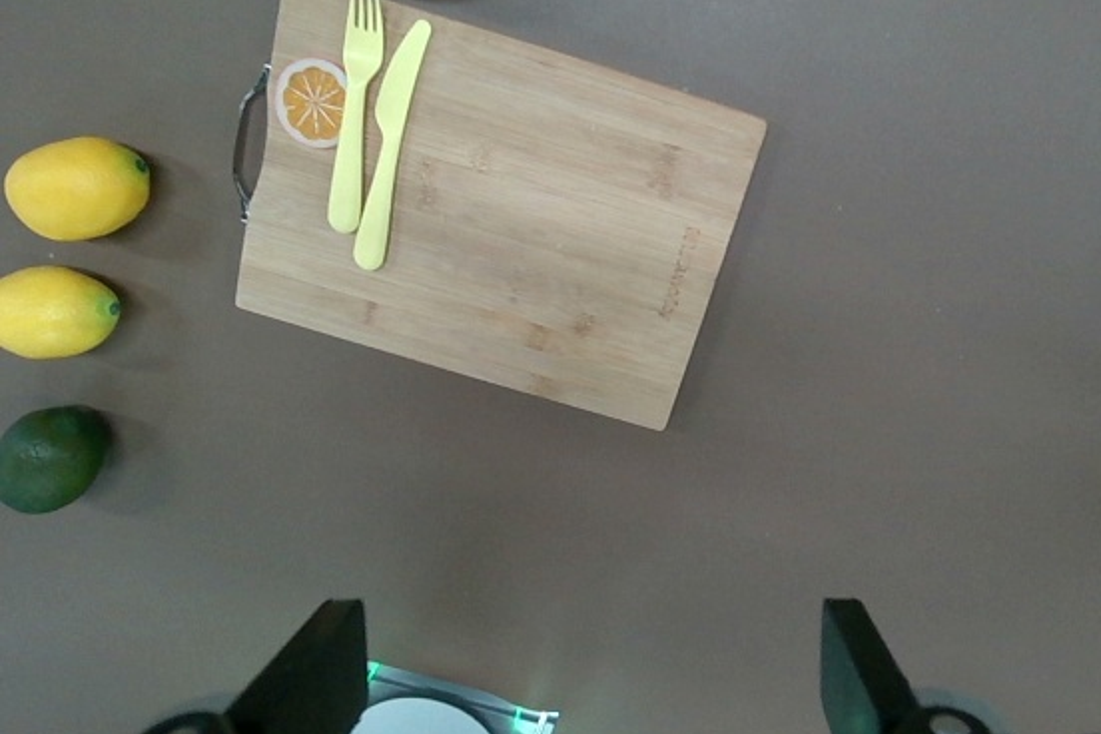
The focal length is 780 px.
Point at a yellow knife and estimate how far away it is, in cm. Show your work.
Location: (391, 140)
Opposite edges: (363, 267), (411, 26)
Size in pixels = √((411 − 363)² + (267 − 26)²) = 246 px
Physical size ≈ 16.7 cm
Distance = focal length × physical size / size in pixels = 780 × 16.7 / 246 = 53.0 cm
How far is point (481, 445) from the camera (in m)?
0.603
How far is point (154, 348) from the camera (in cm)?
58.7
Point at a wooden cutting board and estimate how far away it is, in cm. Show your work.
Location: (539, 238)
Opposite edges: (266, 138), (715, 279)
Size in pixels = √((715 − 266)² + (279 − 138)²) = 471 px
Physical size ≈ 32.5 cm
Distance = focal length × physical size / size in pixels = 780 × 32.5 / 471 = 53.8 cm
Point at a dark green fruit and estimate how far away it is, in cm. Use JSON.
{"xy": [52, 455], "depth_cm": 55.1}
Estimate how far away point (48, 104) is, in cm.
53.6
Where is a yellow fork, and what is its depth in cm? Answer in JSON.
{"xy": [354, 114], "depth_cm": 51.6}
